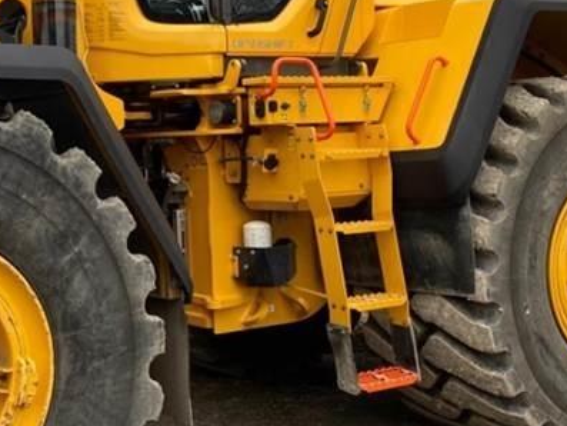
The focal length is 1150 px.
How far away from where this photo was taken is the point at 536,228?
4553 millimetres

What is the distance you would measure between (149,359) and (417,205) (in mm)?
1555

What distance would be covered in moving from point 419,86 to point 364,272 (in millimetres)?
748

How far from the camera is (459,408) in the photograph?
14.9ft

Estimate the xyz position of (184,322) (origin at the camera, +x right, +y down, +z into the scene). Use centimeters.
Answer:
(-32, 35, 365)

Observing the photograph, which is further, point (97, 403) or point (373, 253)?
point (373, 253)

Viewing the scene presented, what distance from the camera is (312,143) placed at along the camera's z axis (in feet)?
13.5

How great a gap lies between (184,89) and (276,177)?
0.46 meters

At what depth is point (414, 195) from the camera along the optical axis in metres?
4.40

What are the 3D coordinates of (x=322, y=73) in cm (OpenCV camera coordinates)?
(15, -55, 461)

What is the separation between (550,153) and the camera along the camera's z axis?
15.3ft

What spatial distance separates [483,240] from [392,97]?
0.67 m

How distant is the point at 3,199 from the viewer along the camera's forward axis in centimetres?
299

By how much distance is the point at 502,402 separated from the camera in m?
4.42

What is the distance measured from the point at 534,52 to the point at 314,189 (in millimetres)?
1774

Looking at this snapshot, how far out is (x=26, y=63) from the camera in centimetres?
311

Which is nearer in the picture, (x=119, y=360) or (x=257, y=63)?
(x=119, y=360)

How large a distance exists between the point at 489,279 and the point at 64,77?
188cm

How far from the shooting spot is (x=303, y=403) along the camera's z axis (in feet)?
17.8

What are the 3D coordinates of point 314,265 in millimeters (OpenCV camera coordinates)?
(117, 200, 4441)

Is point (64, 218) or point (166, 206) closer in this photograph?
point (64, 218)
